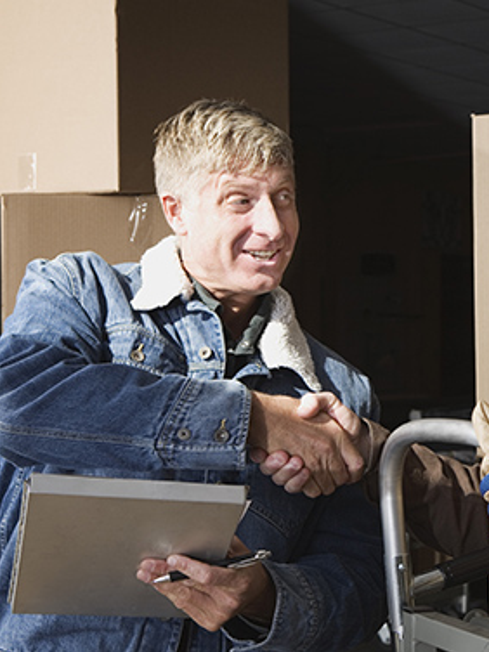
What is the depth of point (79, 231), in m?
2.045
